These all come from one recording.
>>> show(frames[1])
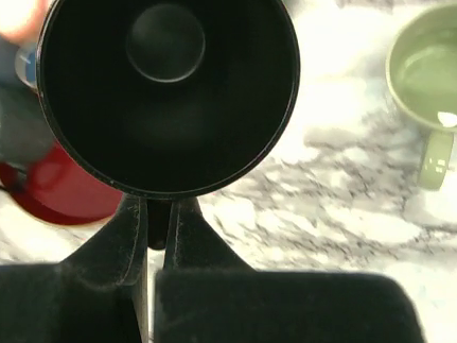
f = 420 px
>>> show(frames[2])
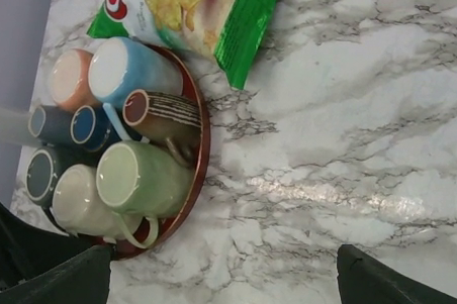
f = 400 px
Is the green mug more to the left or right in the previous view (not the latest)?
right
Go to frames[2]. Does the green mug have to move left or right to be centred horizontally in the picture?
right
